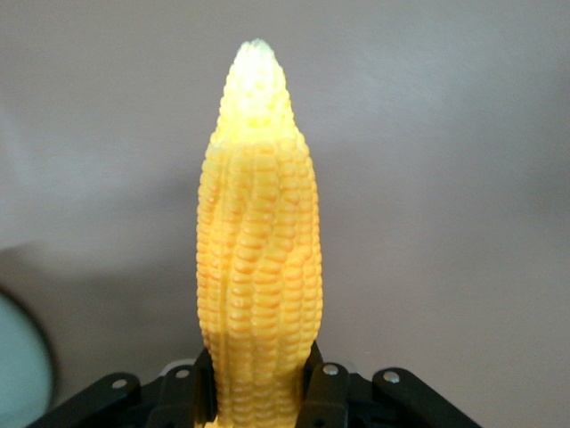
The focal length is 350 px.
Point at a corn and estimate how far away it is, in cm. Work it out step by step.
Pixel: (260, 290)
Opposite edges: (196, 235), (317, 232)
Apparent size = √((317 - 196)² + (235 - 232)²) = 121 px
Real size ≈ 4.2 cm
Distance = focal length · real size / apparent size = 350 · 4.2 / 121 = 12.1 cm
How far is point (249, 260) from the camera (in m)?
0.111
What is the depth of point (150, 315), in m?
0.399
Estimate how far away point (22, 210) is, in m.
0.379
